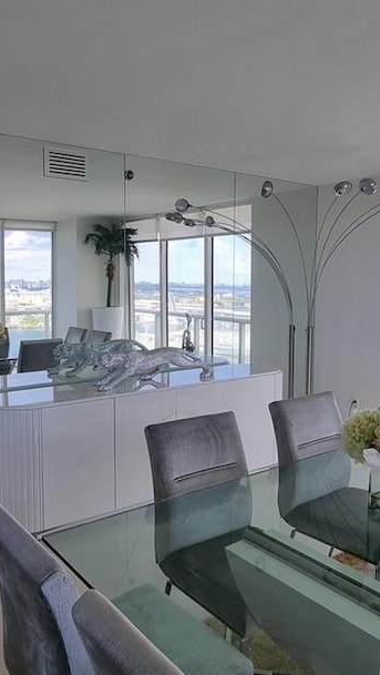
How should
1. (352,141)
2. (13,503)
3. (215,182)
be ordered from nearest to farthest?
1. (13,503)
2. (352,141)
3. (215,182)

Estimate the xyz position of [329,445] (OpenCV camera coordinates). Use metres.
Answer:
(0.78, 0.60, 3.17)

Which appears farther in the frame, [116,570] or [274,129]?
[274,129]

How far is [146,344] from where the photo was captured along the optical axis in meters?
4.26

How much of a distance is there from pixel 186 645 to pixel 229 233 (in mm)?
3642

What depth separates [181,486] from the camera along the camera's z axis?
8.25 feet

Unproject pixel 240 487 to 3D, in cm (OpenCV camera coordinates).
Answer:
(24, 72, 267)

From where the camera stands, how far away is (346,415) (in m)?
5.66

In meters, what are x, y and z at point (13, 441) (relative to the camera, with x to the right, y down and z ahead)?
(-1.06, 0.62, 3.26)

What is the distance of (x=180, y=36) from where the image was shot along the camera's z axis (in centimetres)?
217

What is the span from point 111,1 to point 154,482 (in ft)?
6.28

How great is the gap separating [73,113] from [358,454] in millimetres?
2388

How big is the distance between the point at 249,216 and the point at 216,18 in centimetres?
297

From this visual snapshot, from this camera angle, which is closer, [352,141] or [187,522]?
[187,522]

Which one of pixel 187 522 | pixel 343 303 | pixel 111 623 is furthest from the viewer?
pixel 343 303

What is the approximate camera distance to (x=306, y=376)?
5542mm

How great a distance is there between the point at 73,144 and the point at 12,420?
1955 millimetres

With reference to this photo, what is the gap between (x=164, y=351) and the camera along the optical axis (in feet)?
13.9

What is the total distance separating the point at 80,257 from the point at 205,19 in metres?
2.13

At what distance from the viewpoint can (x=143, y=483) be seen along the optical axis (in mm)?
3769

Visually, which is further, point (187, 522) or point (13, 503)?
point (13, 503)

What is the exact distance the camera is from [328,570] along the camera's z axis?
6.18 ft

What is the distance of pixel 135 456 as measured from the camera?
3757 mm
